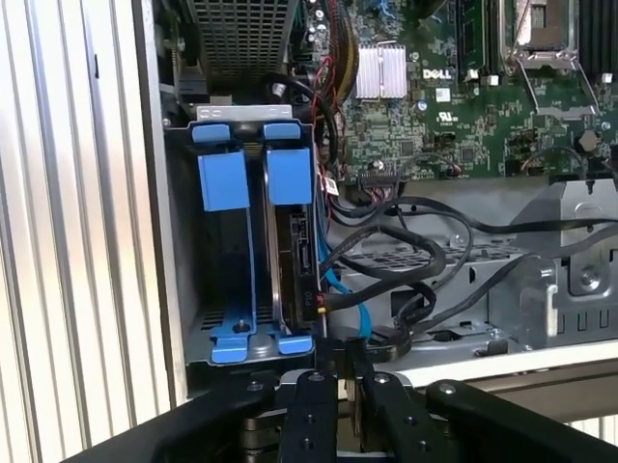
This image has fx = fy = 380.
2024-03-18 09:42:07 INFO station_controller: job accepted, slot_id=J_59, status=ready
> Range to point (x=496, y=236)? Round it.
34 cm
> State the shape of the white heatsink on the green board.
Roughly square, with ridges
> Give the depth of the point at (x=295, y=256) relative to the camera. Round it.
19 cm
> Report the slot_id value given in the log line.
J_59
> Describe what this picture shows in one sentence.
A dark gripper reaches into an open computer case with a green circuit board, bundled cables and a drive bay with blue plastic parts.
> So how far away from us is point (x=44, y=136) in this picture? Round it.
30 cm
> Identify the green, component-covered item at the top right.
It is a Dell computer motherboard.
